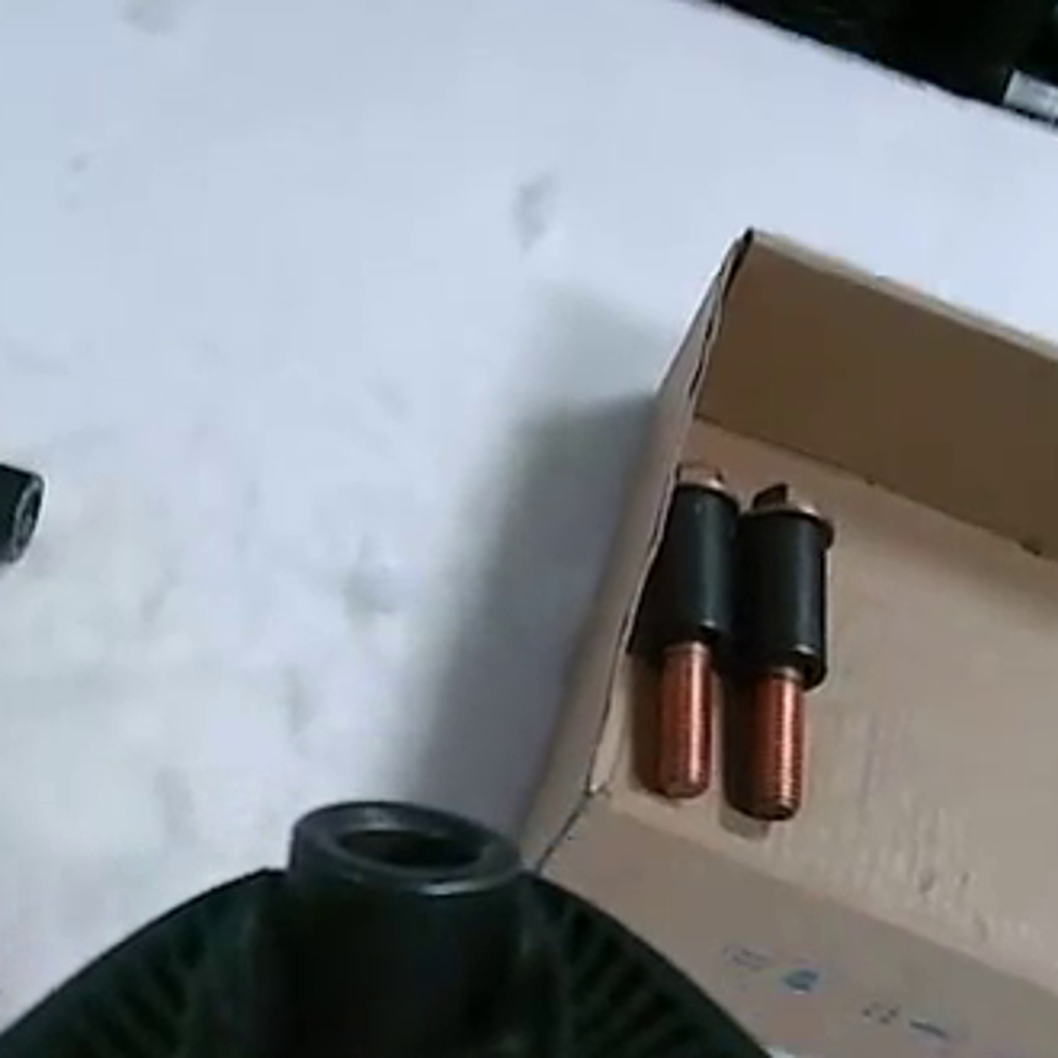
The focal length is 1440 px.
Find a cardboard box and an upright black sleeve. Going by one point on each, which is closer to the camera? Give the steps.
Cardboard box: at (992, 1027), depth ~ 22.5 cm
Upright black sleeve: at (386, 1040), depth ~ 11.6 cm
Compare the depths: 11.6 < 22.5
Closer to the camera: upright black sleeve
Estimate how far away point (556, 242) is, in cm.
34.9
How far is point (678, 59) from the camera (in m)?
0.403
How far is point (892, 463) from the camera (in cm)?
32.1
